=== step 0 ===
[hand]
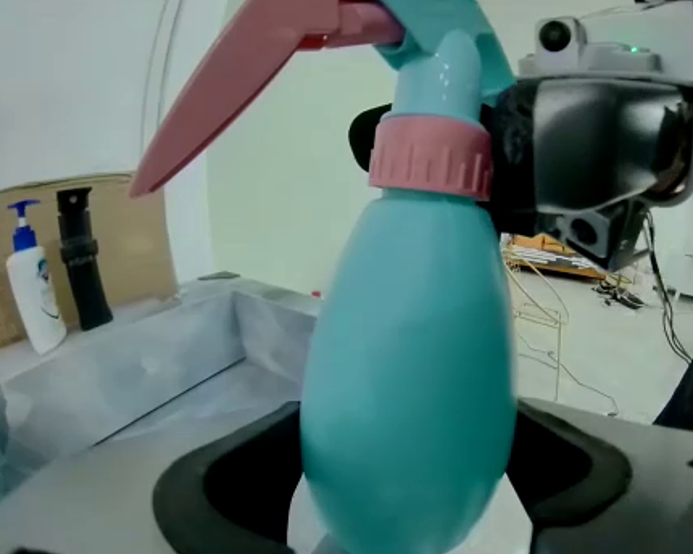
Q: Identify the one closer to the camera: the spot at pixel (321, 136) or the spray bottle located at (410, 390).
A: spray bottle located at (410, 390)
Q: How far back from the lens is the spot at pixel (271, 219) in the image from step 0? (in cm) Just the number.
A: 84.8
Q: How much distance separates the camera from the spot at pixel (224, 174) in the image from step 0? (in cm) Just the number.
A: 67.9
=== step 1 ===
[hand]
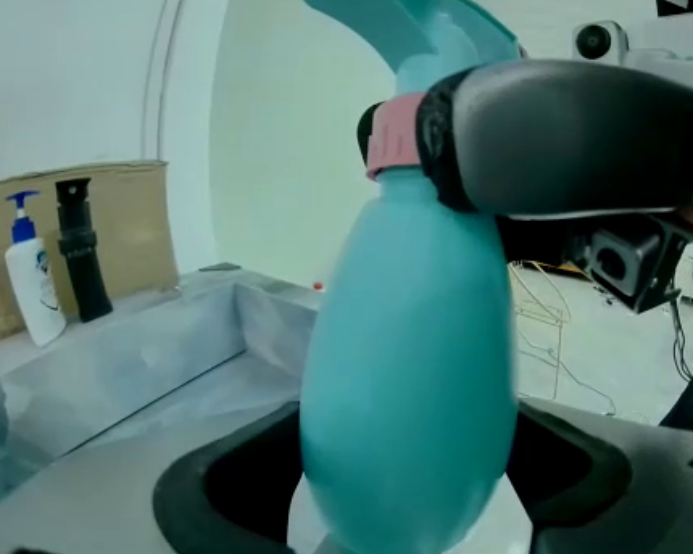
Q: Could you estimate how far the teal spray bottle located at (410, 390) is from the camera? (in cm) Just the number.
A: 6.1
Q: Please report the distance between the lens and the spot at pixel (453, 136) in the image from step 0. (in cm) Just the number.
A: 5.7
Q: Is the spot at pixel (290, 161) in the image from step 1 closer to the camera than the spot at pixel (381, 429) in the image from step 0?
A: no
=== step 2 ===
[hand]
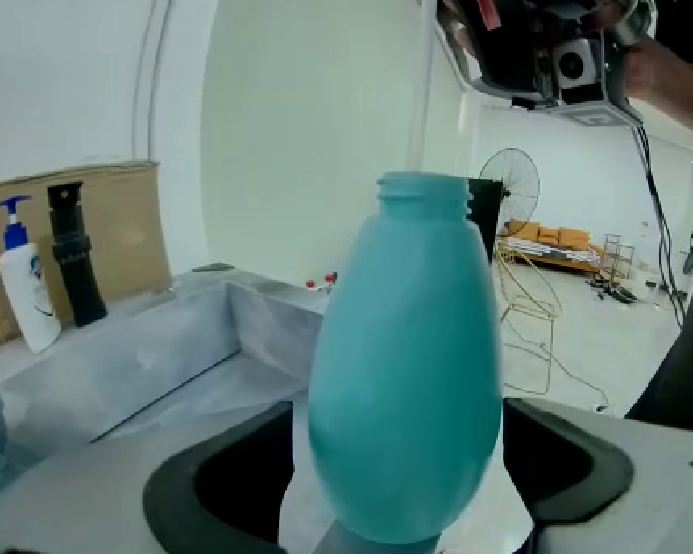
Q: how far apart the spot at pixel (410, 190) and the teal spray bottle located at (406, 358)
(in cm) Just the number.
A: 5.1
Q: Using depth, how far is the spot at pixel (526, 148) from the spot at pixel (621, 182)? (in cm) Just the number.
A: 176.2
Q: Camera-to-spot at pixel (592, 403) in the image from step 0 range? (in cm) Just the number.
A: 80.3
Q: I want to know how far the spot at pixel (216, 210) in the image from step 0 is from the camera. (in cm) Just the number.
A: 68.5
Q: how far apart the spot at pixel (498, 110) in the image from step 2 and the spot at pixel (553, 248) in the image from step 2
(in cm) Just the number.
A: 262.7
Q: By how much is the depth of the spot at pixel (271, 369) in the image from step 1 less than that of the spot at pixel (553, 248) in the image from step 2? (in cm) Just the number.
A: 276.4
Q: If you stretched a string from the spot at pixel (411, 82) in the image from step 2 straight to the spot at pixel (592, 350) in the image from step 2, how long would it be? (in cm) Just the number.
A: 240.1
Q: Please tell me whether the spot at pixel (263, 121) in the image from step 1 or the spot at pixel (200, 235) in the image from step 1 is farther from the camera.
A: spot at pixel (263, 121) in the image from step 1
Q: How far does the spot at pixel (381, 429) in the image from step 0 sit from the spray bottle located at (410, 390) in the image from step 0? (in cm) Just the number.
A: 1.6
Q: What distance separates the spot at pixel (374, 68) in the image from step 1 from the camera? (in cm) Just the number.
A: 103.2
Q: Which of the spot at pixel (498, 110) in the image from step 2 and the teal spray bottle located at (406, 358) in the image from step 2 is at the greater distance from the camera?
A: spot at pixel (498, 110) in the image from step 2
